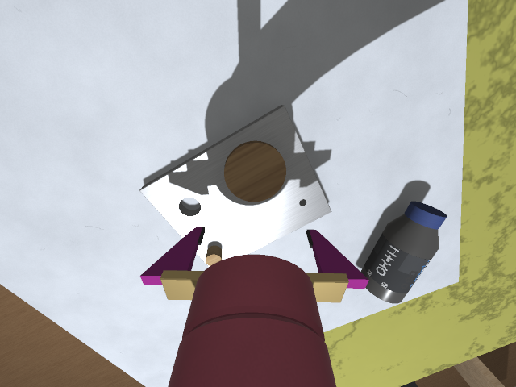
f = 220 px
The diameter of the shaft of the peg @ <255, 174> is 2.0 inches.
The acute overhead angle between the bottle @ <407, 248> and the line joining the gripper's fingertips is 78 deg.
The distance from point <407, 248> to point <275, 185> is 5.5 inches.
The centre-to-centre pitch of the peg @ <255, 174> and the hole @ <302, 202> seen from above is 2.2 inches.
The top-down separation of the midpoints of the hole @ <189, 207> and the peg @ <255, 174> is 2.5 inches.
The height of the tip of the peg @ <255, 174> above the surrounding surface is 0.3 inches.
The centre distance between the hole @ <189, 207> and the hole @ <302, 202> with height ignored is 4.0 inches.
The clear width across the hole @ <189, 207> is 0.7 inches.
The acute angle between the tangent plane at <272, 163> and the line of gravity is 90 deg.
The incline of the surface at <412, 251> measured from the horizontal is 34 deg.
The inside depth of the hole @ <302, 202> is 0.3 inches.
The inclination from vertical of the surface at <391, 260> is 31 deg.
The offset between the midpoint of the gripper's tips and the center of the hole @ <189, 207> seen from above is 2.1 inches.
